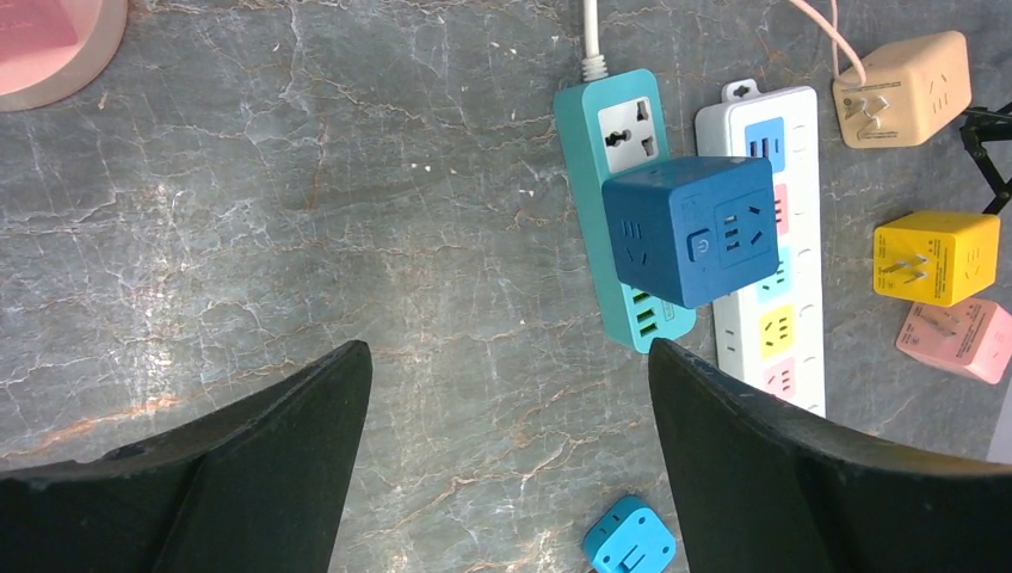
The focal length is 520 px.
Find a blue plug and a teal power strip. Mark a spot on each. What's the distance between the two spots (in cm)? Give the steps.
Blue plug: at (690, 211), depth ≈ 22.7 cm
Teal power strip: at (641, 319), depth ≈ 30.4 cm
Offset in the image plane ≈ 5.2 cm
Depth offset = 30.4 − 22.7 = 7.7 cm
Total distance = √(offset in the image plane² + depth offset²) = √(5.2² + 7.7²) = 9.3 cm
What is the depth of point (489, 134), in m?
0.275
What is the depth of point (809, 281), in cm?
35.9
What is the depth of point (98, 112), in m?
0.207
